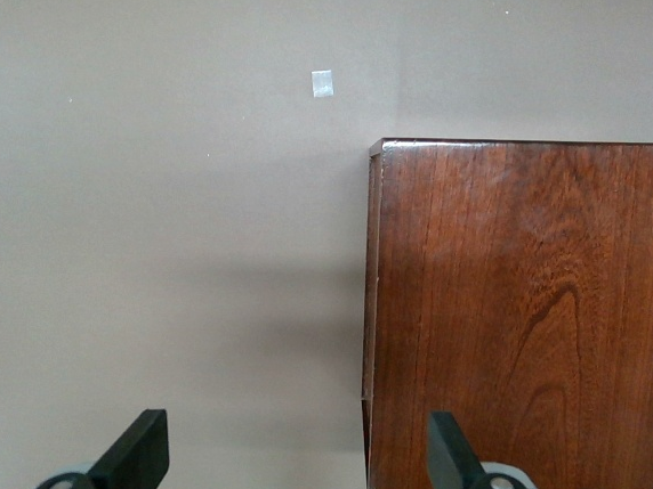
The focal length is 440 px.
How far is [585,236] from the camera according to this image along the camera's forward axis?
13.80 inches

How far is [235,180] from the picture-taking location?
558mm

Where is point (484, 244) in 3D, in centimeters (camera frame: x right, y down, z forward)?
(12.7, 0.0, 35.4)

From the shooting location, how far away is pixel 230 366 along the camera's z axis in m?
0.602

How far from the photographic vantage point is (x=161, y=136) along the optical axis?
1.810 ft

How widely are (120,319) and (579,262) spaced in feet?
1.798

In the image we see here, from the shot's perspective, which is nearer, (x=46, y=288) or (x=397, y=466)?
(x=397, y=466)

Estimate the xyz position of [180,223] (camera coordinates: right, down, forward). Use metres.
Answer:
(-0.187, -0.026, 0.570)

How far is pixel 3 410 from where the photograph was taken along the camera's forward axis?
0.626 meters

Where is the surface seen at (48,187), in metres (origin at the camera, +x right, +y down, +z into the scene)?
(-0.358, -0.074, 0.567)

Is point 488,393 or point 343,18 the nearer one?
point 488,393

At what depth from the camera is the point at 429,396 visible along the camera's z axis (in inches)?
14.92

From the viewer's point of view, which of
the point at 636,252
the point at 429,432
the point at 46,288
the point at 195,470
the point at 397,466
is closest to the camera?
the point at 429,432

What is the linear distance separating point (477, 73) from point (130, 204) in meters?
0.459

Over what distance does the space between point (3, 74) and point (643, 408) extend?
2.546 ft

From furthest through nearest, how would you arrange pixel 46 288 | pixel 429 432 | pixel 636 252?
pixel 46 288 → pixel 636 252 → pixel 429 432

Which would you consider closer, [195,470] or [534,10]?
[534,10]

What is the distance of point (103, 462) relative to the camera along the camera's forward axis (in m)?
0.116

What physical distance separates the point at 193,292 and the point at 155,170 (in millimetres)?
164

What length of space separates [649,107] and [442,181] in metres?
0.366

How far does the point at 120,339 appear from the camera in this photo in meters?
0.601

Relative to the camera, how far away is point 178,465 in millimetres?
633

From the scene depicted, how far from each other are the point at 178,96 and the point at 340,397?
0.445m
